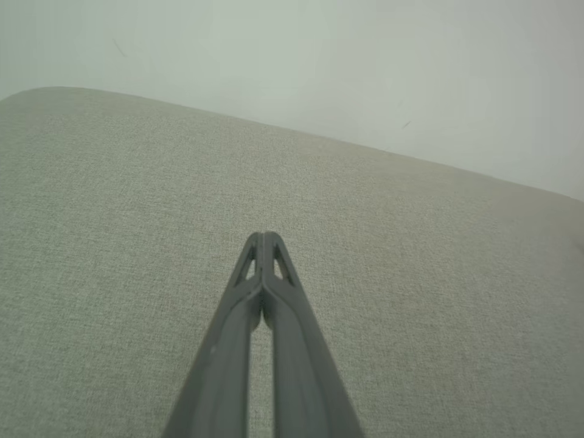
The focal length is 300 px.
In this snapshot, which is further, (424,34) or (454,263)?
(424,34)

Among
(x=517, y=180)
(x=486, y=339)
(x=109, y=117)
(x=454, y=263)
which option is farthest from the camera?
(x=517, y=180)

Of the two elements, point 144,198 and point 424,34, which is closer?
point 144,198

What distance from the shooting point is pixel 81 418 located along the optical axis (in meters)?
0.14

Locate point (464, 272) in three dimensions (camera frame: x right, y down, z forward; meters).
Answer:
(0.155, 0.048, 0.286)

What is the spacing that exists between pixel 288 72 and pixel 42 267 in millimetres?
490

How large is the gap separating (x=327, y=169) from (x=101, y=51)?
1.522ft

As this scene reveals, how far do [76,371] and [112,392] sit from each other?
0.02 meters

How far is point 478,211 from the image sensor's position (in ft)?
1.26

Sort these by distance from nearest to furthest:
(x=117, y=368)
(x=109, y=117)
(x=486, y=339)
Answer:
1. (x=117, y=368)
2. (x=486, y=339)
3. (x=109, y=117)

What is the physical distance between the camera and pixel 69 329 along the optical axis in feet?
0.52

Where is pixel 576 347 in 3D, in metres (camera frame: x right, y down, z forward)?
(0.240, 0.109, 0.268)

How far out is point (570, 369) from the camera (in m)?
0.25

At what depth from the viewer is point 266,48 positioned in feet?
1.65

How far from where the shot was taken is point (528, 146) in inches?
26.44

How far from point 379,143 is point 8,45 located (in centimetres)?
73.0

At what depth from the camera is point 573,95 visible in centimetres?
60.3

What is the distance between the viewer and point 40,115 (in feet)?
0.96

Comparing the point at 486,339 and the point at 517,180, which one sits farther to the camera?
the point at 517,180

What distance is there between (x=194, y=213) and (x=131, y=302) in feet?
0.29

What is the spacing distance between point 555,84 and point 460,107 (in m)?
0.18

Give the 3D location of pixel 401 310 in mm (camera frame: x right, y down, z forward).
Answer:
(81, 69, 235)

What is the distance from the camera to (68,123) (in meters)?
0.29
